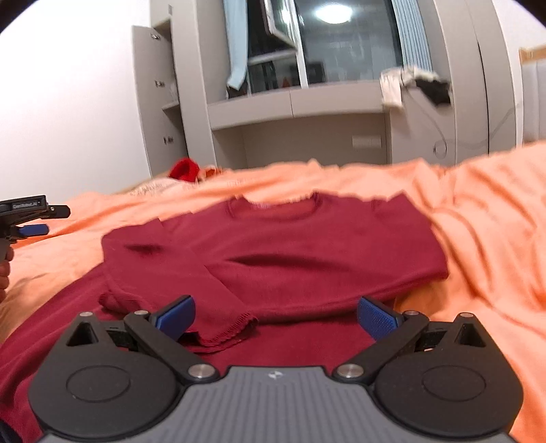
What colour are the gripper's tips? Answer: Blue
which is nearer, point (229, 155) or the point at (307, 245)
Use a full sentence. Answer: Between point (229, 155) and the point at (307, 245), the one that comes first in depth is the point at (307, 245).
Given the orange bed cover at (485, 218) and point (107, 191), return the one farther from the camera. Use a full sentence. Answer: Of the two, the orange bed cover at (485, 218) and point (107, 191), the farther is point (107, 191).
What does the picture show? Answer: Dark red fabric lies spread on a bed with an orange cover, with two black gripper fingers with blue tips in front and grey shelving behind.
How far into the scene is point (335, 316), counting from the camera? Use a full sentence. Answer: From where the picture was taken, point (335, 316) is about 0.21 metres away.
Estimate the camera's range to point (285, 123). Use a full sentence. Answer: From the lens, point (285, 123) is about 2.23 metres away.
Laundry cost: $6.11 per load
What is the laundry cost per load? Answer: $6.11
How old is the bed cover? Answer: The photo can't show how old it is.
